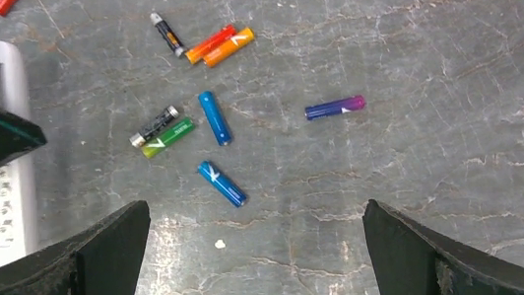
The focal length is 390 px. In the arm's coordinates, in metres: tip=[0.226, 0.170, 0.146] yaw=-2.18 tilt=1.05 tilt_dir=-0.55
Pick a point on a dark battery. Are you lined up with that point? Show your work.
Dark battery: at (162, 120)
Spot straight below the gripper: (275, 219)
Error right in the picture: about -0.084 m
Error up in the picture: about 0.075 m
Picture right, in the arm's axes = (cos(yaw), sin(yaw)) = (cos(-2.18), sin(-2.18)) = (-0.572, -0.820)
Picture up, in the arm's axes = (-sin(yaw), cos(yaw)) = (0.820, -0.572)
Move = error right * picture right + error up * picture up = -0.084 * (-0.572, -0.820) + 0.075 * (0.820, -0.572) = (0.110, 0.026) m
Target = tip + move = (0.226, 0.170) + (0.110, 0.026) = (0.336, 0.196) m
Length of the move = sqrt(0.110^2 + 0.026^2) = 0.113 m
Lined up (within 0.02 m)? 0.113 >= 0.02, so no
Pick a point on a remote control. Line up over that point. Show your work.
Remote control: at (4, 196)
Spot straight below the gripper: (275, 219)
Error right in the picture: about -0.157 m
Error up in the picture: about 0.014 m
Picture right, in the arm's axes = (cos(yaw), sin(yaw)) = (cos(-2.18), sin(-2.18)) = (-0.572, -0.820)
Picture up, in the arm's axes = (-sin(yaw), cos(yaw)) = (0.820, -0.572)
Move = error right * picture right + error up * picture up = -0.157 * (-0.572, -0.820) + 0.014 * (0.820, -0.572) = (0.101, 0.121) m
Target = tip + move = (0.226, 0.170) + (0.101, 0.121) = (0.327, 0.291) m
Length of the move = sqrt(0.101^2 + 0.121^2) = 0.158 m
Lined up already (within 0.02 m)? 0.158 >= 0.02, so no
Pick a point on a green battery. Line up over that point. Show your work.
Green battery: at (156, 145)
Spot straight below the gripper: (275, 219)
Error right in the picture: about -0.088 m
Error up in the picture: about 0.056 m
Picture right, in the arm's axes = (cos(yaw), sin(yaw)) = (cos(-2.18), sin(-2.18)) = (-0.572, -0.820)
Picture up, in the arm's axes = (-sin(yaw), cos(yaw)) = (0.820, -0.572)
Move = error right * picture right + error up * picture up = -0.088 * (-0.572, -0.820) + 0.056 * (0.820, -0.572) = (0.096, 0.040) m
Target = tip + move = (0.226, 0.170) + (0.096, 0.040) = (0.322, 0.210) m
Length of the move = sqrt(0.096^2 + 0.040^2) = 0.104 m
Lined up already (within 0.02 m)? 0.104 >= 0.02, so no
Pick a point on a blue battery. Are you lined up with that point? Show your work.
Blue battery: at (208, 170)
Spot straight below the gripper: (275, 219)
Error right in the picture: about -0.048 m
Error up in the picture: about 0.036 m
Picture right, in the arm's axes = (cos(yaw), sin(yaw)) = (cos(-2.18), sin(-2.18)) = (-0.572, -0.820)
Picture up, in the arm's axes = (-sin(yaw), cos(yaw)) = (0.820, -0.572)
Move = error right * picture right + error up * picture up = -0.048 * (-0.572, -0.820) + 0.036 * (0.820, -0.572) = (0.057, 0.019) m
Target = tip + move = (0.226, 0.170) + (0.057, 0.019) = (0.283, 0.189) m
Length of the move = sqrt(0.057^2 + 0.019^2) = 0.060 m
Lined up (within 0.02 m)? 0.060 >= 0.02, so no
